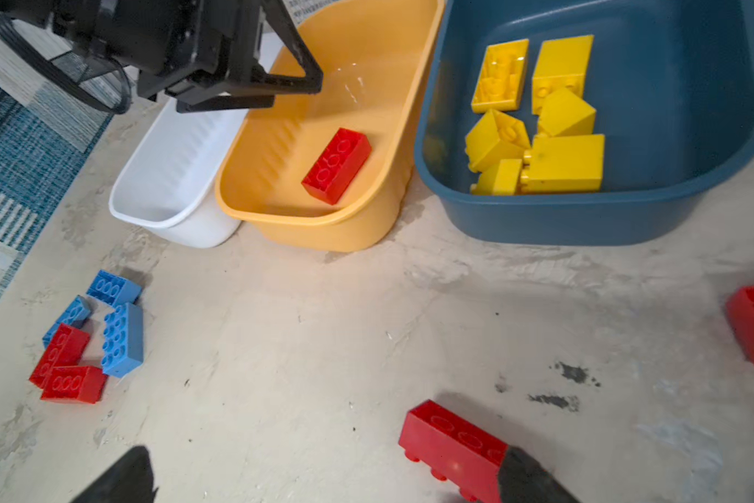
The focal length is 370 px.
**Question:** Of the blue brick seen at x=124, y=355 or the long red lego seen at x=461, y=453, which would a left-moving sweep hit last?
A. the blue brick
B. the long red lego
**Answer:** A

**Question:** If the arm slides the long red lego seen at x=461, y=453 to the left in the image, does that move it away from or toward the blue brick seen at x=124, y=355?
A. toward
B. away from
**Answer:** A

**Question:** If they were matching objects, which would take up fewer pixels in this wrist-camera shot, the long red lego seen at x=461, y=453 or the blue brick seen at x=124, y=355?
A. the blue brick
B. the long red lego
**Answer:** A

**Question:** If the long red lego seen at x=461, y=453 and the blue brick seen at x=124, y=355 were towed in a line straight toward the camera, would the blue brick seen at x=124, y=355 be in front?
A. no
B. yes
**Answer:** A

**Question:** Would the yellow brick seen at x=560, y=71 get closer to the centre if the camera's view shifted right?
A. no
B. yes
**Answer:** B

